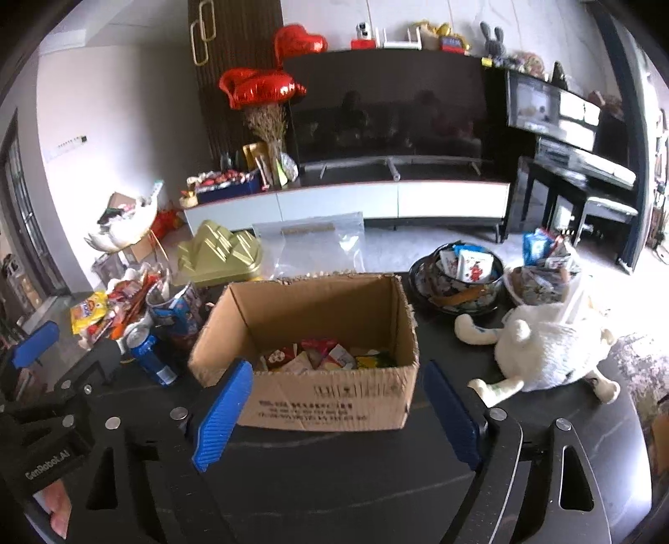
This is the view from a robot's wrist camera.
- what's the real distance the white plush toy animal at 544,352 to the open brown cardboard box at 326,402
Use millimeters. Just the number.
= 294
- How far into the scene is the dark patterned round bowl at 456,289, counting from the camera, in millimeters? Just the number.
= 427
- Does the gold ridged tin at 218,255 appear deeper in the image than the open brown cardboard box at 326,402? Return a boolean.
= True
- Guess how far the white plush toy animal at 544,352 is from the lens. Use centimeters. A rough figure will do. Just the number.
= 26
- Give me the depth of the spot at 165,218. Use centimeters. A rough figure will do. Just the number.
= 214
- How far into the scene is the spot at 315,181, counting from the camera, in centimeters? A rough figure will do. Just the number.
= 134
